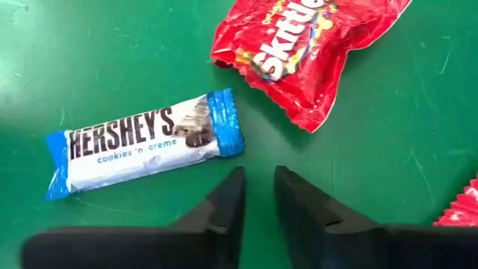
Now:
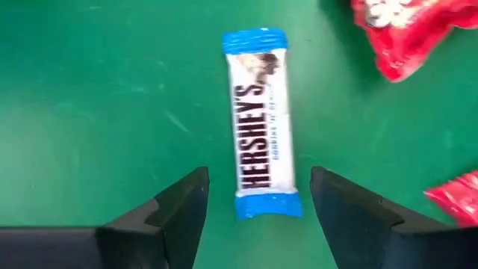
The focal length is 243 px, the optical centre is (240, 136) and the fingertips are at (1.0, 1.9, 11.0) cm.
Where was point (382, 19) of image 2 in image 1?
[276, 71]
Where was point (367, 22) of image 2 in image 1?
[264, 78]
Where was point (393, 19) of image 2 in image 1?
[286, 68]
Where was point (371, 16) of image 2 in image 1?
[264, 72]
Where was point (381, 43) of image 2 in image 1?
[285, 96]
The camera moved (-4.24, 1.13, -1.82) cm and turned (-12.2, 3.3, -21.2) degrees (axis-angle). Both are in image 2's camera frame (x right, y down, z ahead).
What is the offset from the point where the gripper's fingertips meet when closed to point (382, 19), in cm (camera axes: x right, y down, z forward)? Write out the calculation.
Match in image 1: (276, 71)
Lens distortion: small
Without the rotation = (276, 71) rotated by (12.2, -3.3, 21.2) degrees = (297, 30)
Shift in x = 297 - 382 = -85 px
Pixels from centre = 297 - 240 = 57 px
Depth = (focal length · move right - pixels from centre · move ahead) / shift = (243 · (-4.24) - 57 · (-1.82)) / (-85) = (-1030.32 - (-103.74)) / (-85) = -926.58 / (-85) = 10.9 cm
Right of the camera ≈ 6.4 cm
Down from the camera ≈ -5.4 cm
Offset = (right, down, depth) - fingertips = (6.4, -5.4, 10.9) - (1.0, 1.9, 11.0) = (5.4, -7.3, -0.1) cm
Between the fingers? no
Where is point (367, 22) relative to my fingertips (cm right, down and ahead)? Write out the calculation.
Match in image 1: (264, 78)
Lens distortion: small
Without the rotation = (264, 78) rotated by (12.2, -3.3, 21.2) degrees = (282, 33)
Shift in x = 282 - 367 = -85 px
Pixels from centre = 282 - 240 = 42 px
Depth = (focal length · move right - pixels from centre · move ahead) / shift = (243 · (-4.24) - 42 · (-1.82)) / (-85) = (-1030.32 - (-76.44)) / (-85) = -953.88 / (-85) = 11.2 cm
Right of the camera = (x - centre x) · depth / focal length = (367 - 240) · 11.2 / 243 = 5.9 cm
Down from the camera = (y - centre y) · depth / focal length = (22 - 136) · 11.2 / 243 = -5.3 cm
Offset = (right, down, depth) - fingertips = (5.9, -5.3, 11.2) - (1.0, 1.9, 11.0) = (4.9, -7.2, 0.2) cm
Between the fingers? no
